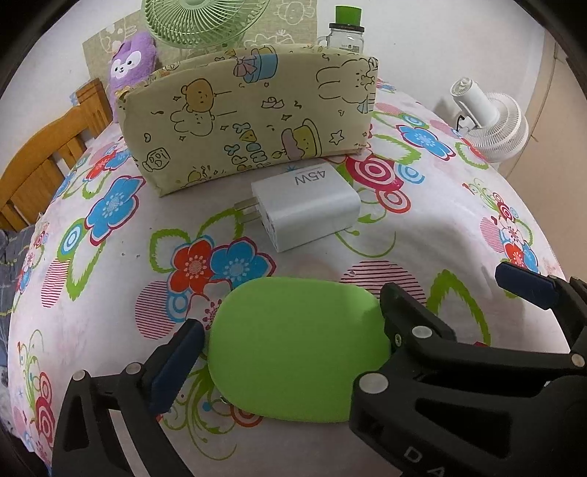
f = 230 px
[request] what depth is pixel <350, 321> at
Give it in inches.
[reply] roughly 4.1 in
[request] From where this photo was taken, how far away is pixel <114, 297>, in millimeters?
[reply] roughly 119 mm
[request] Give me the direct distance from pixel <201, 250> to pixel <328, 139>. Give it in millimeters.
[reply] roughly 132 mm
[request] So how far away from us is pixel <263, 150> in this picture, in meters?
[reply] roughly 0.161 m
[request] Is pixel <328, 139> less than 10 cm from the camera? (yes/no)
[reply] no
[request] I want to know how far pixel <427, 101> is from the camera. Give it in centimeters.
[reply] roughly 53.0 cm
